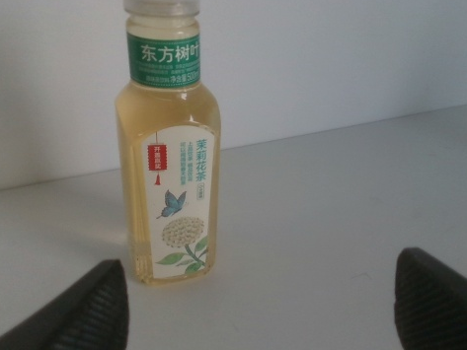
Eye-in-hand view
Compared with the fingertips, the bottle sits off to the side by 5.1 centimetres to the left.
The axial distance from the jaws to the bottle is 15.2 centimetres.
